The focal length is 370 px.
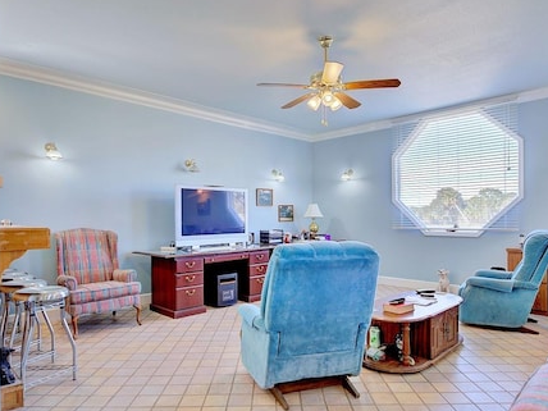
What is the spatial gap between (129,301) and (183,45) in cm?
272

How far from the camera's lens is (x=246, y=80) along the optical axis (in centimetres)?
442

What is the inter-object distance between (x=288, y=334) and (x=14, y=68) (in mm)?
4044

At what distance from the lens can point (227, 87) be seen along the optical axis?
4.69m

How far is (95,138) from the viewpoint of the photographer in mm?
4611

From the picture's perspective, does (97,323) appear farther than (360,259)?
Yes

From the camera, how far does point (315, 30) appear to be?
10.5 feet

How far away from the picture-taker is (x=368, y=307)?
2372 millimetres

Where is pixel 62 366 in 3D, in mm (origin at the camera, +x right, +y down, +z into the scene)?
(-1706, 1300, 2927)

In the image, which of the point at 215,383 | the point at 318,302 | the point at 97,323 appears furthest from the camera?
the point at 97,323

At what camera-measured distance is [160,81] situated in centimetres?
449

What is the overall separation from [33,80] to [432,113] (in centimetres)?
537

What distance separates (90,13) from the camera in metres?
2.97

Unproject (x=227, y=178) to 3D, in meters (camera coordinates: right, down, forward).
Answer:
(-0.76, -0.43, 5.95)

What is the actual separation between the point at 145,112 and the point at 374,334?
13.3 feet

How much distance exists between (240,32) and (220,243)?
2.92 metres

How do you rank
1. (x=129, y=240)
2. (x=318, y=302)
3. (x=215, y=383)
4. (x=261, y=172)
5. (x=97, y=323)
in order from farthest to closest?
(x=261, y=172)
(x=129, y=240)
(x=97, y=323)
(x=215, y=383)
(x=318, y=302)

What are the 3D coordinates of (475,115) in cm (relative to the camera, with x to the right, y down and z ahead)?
(294, -130, 540)

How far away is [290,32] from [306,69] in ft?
2.84

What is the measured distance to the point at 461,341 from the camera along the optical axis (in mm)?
3487

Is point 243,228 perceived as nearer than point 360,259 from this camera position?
No

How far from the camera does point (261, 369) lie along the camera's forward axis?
229 centimetres

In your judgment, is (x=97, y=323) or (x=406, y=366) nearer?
(x=406, y=366)
